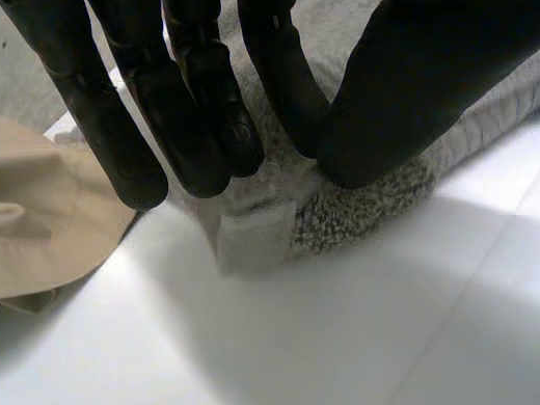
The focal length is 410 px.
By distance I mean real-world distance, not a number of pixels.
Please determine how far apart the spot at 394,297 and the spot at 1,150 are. 18.3 cm
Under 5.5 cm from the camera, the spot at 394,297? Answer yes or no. no
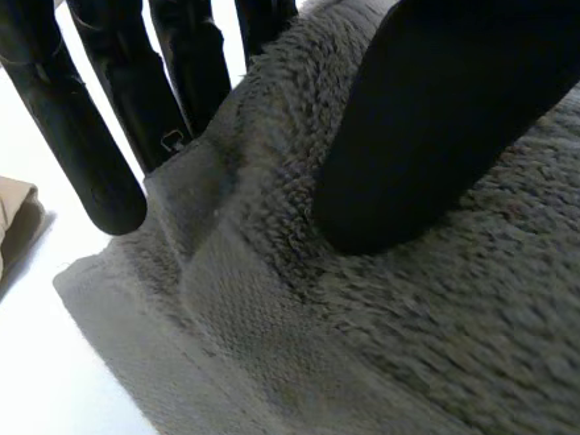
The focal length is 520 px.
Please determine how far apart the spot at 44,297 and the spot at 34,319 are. 0.9 cm
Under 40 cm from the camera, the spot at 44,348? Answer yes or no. yes
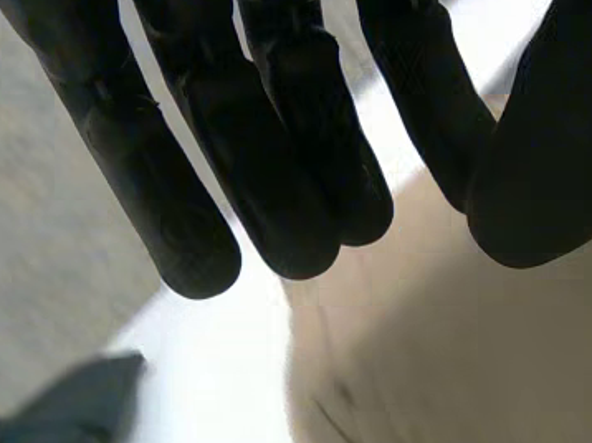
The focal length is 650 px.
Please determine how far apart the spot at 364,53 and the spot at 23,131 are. 31.0 cm
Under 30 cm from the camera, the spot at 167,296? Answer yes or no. no
